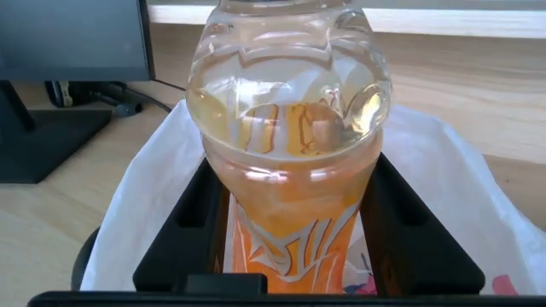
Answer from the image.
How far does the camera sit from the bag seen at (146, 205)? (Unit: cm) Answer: 15.8cm
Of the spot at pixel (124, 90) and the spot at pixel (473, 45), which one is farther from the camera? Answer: The spot at pixel (124, 90)
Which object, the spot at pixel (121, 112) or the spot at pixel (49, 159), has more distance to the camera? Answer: The spot at pixel (121, 112)
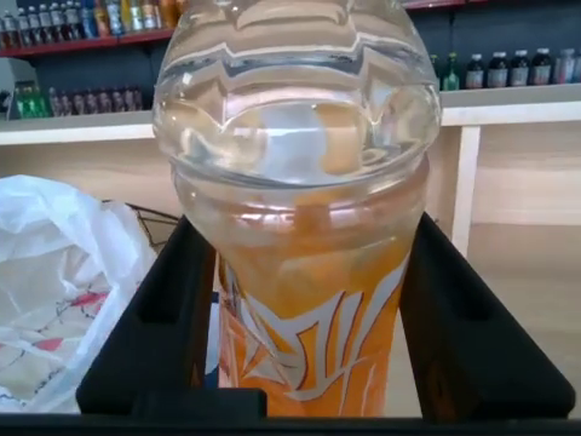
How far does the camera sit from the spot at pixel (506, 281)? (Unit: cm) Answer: 43.7cm
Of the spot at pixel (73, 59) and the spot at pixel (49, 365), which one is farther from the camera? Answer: The spot at pixel (73, 59)
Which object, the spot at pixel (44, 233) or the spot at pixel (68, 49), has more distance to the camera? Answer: The spot at pixel (68, 49)
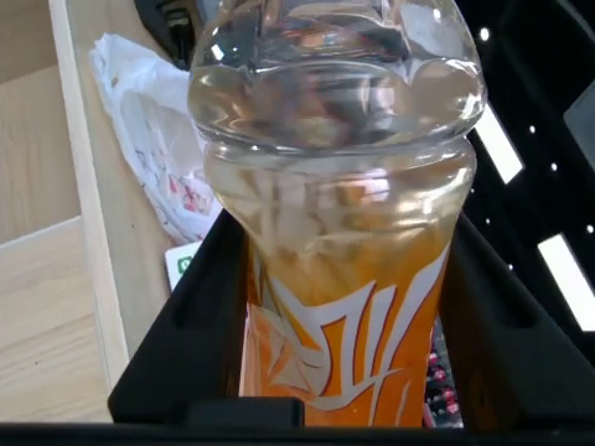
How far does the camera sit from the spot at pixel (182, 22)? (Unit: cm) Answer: 100.3cm
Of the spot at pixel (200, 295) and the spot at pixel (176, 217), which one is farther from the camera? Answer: The spot at pixel (176, 217)
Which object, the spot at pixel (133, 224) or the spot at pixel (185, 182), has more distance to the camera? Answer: The spot at pixel (185, 182)
